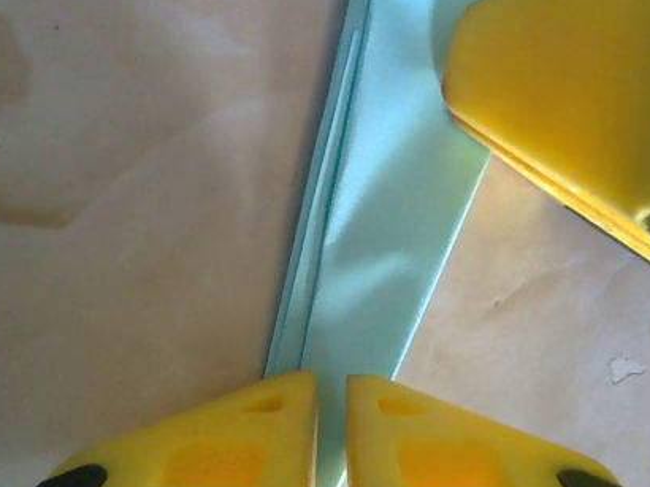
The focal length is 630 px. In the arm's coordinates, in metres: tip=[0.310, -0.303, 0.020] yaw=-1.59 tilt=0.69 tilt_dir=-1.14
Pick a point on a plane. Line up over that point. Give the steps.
Plane: pixel (384, 218)
Where the gripper would land: (311, 389)
Error right in the picture ≈ 0.011 m
Error up in the picture ≈ 0.026 m
Picture right, in the arm's axes = (cos(yaw), sin(yaw)) = (cos(-1.59), sin(-1.59)) = (-0.019, -1.000)
Picture up, in the arm's axes = (-sin(yaw), cos(yaw)) = (1.000, -0.019)
Move = error right × picture right + error up × picture up = 0.011 × (-0.019, -1.000) + 0.026 × (1.000, -0.019) = (0.026, -0.011) m
Target = tip + move = (0.310, -0.303) + (0.026, -0.011) = (0.336, -0.314) m
Distance to move = √(0.026² + (-0.011)²) = 0.028 m
Lined up before moving (within 0.02 m)? 0.028 ≥ 0.02, so no
